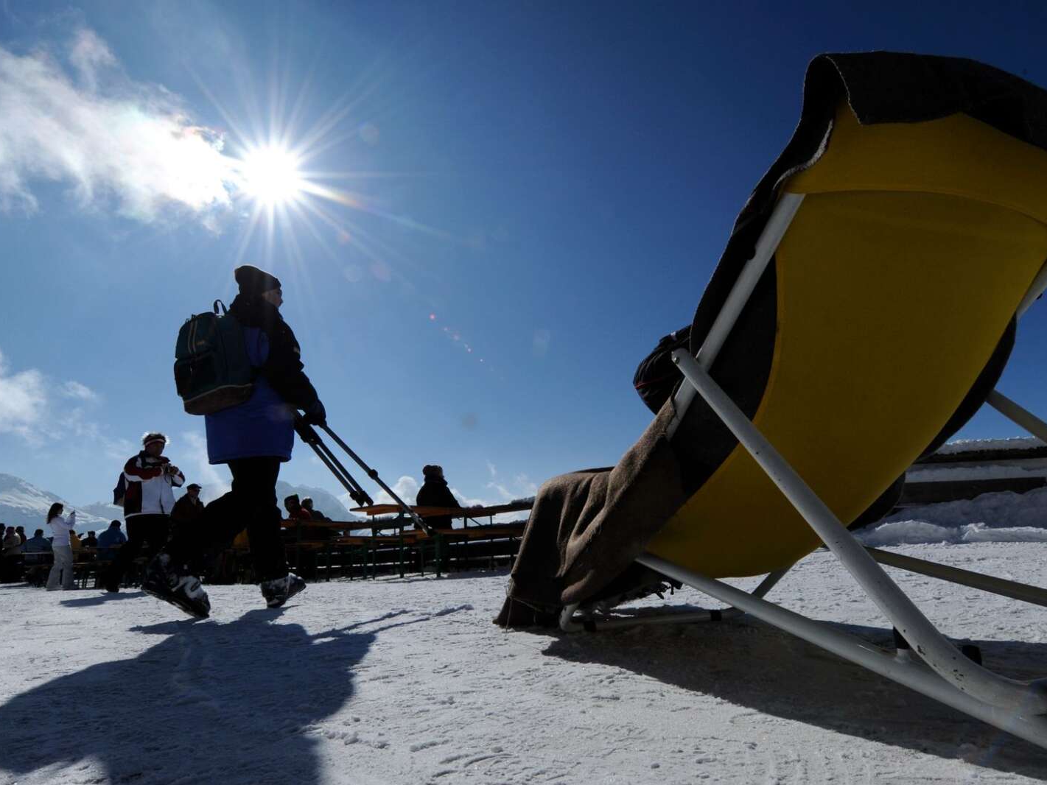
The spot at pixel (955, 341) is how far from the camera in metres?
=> 2.08 m.
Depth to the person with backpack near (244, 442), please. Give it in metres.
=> 3.68 m.
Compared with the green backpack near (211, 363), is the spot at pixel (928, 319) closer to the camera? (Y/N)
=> Y.
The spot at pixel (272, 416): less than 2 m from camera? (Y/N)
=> N.
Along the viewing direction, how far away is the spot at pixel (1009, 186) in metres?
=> 1.83 m.
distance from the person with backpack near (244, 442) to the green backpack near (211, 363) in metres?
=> 0.41 m.
